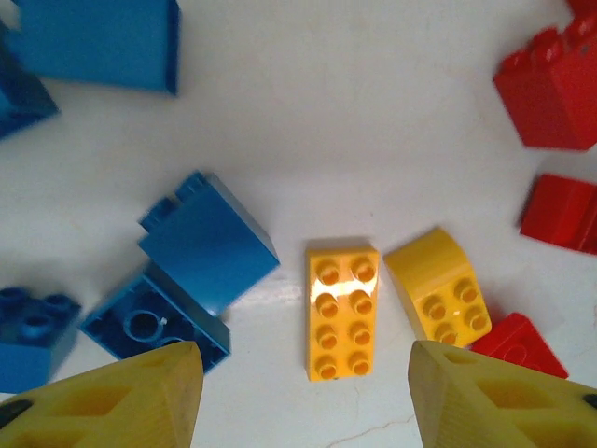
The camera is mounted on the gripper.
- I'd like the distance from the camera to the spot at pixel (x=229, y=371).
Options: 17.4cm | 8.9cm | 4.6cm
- 17.4cm
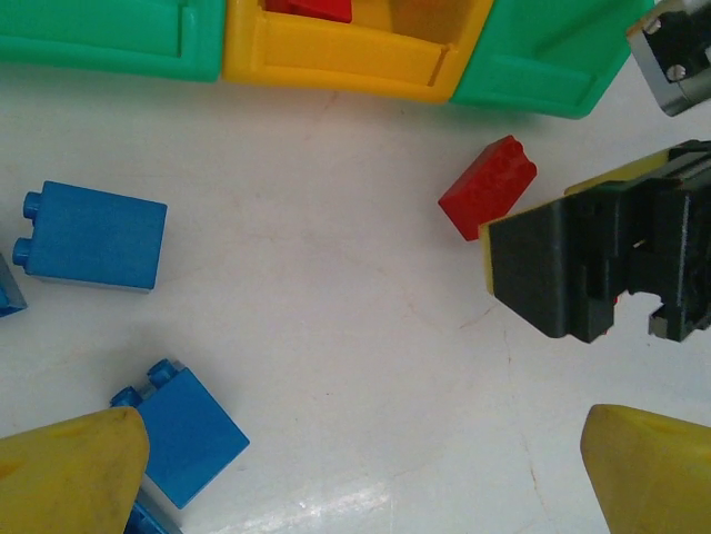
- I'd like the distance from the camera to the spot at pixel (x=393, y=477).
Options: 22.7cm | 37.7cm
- 22.7cm
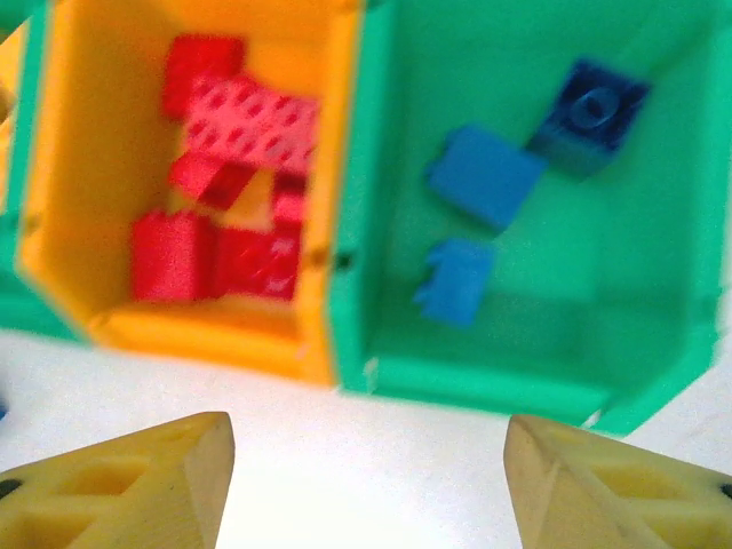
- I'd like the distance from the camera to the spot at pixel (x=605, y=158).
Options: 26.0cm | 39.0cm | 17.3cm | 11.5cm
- 17.3cm
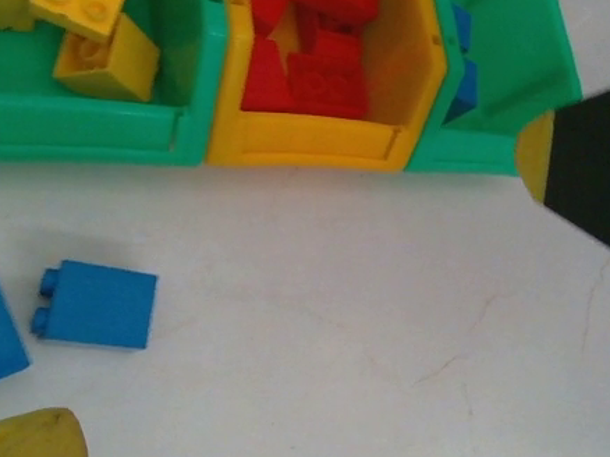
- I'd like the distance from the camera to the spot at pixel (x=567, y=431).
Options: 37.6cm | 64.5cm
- 37.6cm
